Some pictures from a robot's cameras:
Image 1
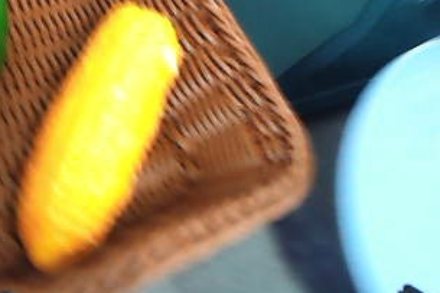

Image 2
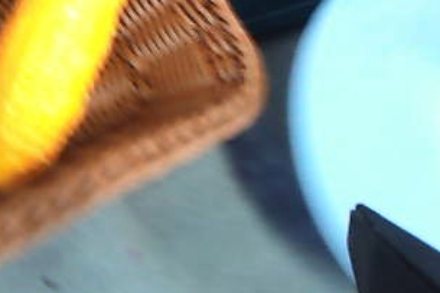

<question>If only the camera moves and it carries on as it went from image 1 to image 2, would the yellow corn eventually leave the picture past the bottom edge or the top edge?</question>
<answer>The top edge</answer>
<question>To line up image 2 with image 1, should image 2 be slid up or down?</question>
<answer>Down</answer>
